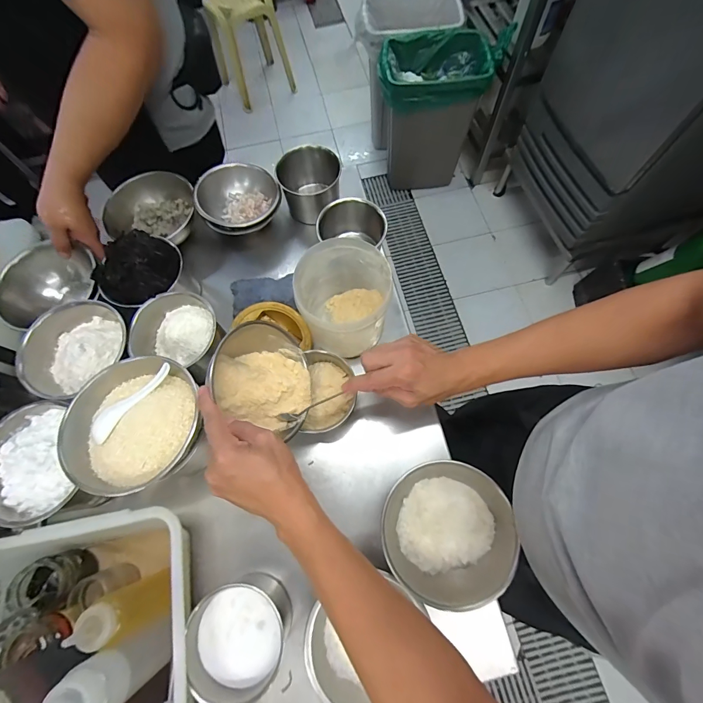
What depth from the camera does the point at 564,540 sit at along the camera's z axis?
320mm

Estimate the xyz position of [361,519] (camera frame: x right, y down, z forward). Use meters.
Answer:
(0.016, 0.254, 0.522)

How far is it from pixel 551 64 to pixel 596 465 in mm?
1454

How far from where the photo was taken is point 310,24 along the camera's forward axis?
1997mm

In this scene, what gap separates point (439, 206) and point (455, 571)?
62.75 inches

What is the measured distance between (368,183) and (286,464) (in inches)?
67.30

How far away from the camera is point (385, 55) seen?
4.096ft

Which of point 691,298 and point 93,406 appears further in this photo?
point 93,406

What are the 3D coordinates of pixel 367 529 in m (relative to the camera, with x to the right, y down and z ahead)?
(0.024, 0.267, 0.516)

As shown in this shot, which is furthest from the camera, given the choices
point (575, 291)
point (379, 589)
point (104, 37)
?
point (575, 291)

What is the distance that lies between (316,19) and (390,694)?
2818 millimetres

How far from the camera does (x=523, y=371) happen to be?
15.86 inches

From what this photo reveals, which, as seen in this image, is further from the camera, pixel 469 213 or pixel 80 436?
pixel 469 213

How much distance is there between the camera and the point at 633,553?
0.250 metres

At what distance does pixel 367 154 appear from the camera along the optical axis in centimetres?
183.5

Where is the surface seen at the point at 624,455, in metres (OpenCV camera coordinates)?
(0.221, 0.084, 0.278)

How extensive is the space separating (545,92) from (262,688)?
5.746 feet

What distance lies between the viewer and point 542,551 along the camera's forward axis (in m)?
0.354

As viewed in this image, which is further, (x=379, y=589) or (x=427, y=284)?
(x=427, y=284)

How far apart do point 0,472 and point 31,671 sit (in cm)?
26.3

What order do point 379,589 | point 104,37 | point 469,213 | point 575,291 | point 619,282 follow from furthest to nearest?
point 469,213
point 575,291
point 619,282
point 104,37
point 379,589

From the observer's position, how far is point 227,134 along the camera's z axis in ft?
6.057

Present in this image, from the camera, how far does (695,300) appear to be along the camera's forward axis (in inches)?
12.51
